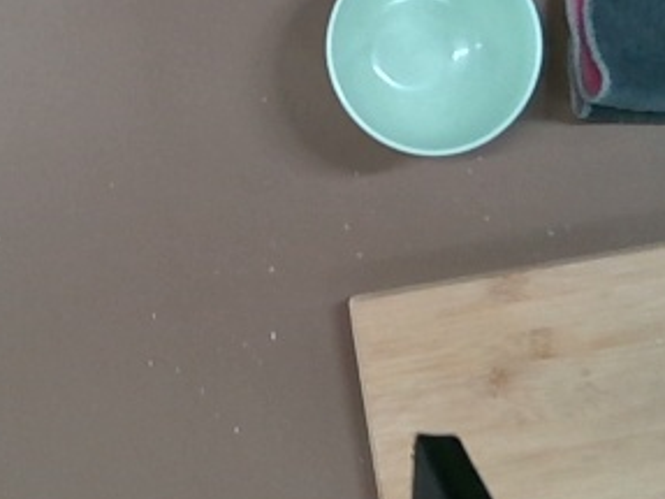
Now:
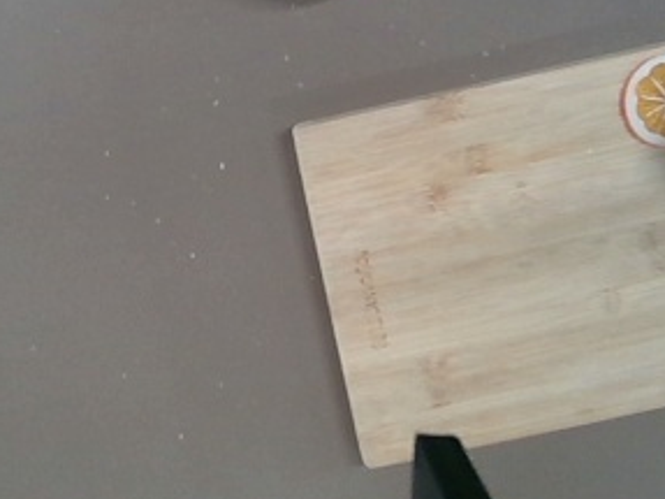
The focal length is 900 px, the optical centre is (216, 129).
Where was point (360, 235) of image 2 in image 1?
[416, 418]
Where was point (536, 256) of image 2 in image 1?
[601, 450]
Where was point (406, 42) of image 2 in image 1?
[470, 218]
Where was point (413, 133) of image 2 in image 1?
[476, 313]
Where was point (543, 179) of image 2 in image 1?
[610, 369]
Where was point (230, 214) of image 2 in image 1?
[279, 388]
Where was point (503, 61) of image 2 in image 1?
[569, 242]
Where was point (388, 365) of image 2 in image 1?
out of view
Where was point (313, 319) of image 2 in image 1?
out of view
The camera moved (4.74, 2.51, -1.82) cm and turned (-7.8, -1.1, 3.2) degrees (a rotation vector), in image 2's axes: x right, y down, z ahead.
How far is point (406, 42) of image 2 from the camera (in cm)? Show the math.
In image 1: (470, 218)
Lens distortion: small
Corrected for the turn = (470, 218) rotated by (7.8, 1.1, -3.2) degrees = (489, 81)
Parallax in x = 489 − 406 = 83 px
Pixels from centre = 489 − 216 = 273 px
Depth = (focal length × move right − pixels from centre × move ahead) / parallax = (900 × 4.74 − 273 × (-1.82)) / 83 = (4266 − (-496.86)) / 83 = 4762.86 / 83 = 57.4 cm
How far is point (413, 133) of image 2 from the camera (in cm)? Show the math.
In image 1: (476, 313)
Lens distortion: small
Corrected for the turn = (476, 313) rotated by (7.8, 1.1, -3.2) degrees = (497, 174)
Parallax in x = 497 − 413 = 84 px
Pixels from centre = 497 − 216 = 281 px
Depth = (focal length × move right − pixels from centre × move ahead) / parallax = (900 × 4.74 − 281 × (-1.82)) / 84 = (4266 − (-511.42)) / 84 = 4777.42 / 84 = 56.9 cm
